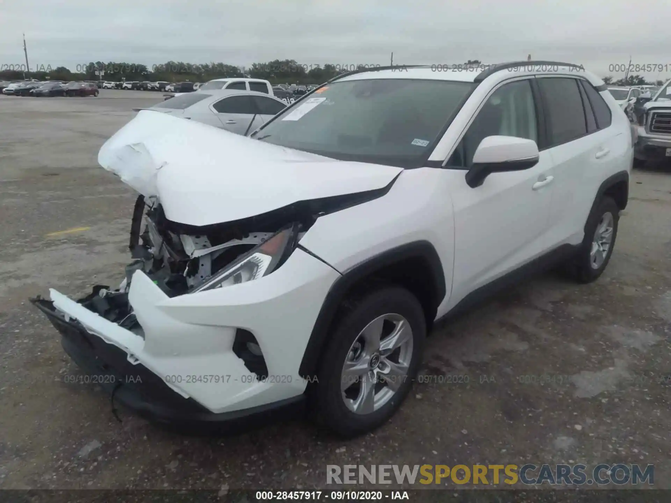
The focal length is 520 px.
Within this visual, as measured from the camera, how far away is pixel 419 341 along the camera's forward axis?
276cm

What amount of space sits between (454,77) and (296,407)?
2.21m

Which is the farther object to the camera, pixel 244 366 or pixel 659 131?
pixel 659 131

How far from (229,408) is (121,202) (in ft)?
19.4

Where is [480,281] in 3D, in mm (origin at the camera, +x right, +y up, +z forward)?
(859, -178, 3102)

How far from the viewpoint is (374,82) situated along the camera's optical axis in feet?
11.6

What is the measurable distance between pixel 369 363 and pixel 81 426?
1.53 metres

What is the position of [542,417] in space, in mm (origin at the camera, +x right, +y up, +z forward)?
(1131, -904, 2844)

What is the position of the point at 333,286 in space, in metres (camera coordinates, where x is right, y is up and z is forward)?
(-0.01, -0.14, 2.15)

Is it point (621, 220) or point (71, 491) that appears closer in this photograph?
point (71, 491)

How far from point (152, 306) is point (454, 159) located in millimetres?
1734

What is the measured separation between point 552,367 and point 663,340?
986 millimetres

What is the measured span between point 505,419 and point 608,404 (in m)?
0.65

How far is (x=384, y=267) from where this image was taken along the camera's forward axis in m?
2.39

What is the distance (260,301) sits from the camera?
1.97 meters

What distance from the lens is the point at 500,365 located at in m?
3.33

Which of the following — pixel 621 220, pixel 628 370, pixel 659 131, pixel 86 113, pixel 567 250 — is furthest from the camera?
pixel 86 113

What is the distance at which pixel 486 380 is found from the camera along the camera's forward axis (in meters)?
3.16

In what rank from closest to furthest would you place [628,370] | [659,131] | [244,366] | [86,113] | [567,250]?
[244,366] → [628,370] → [567,250] → [659,131] → [86,113]

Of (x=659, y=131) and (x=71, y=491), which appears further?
(x=659, y=131)

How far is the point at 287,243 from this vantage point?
83.7 inches

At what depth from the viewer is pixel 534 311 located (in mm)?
4094

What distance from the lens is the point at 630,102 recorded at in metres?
14.5
